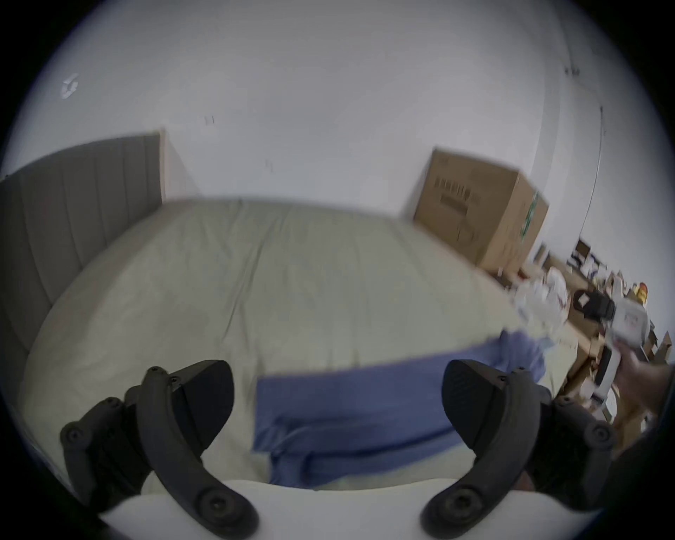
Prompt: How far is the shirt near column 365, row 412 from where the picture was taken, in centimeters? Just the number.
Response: 23

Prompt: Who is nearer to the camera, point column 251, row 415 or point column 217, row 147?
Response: point column 251, row 415

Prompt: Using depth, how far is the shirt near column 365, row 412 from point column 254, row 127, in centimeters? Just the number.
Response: 110

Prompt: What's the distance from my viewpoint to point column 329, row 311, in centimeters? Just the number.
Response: 40

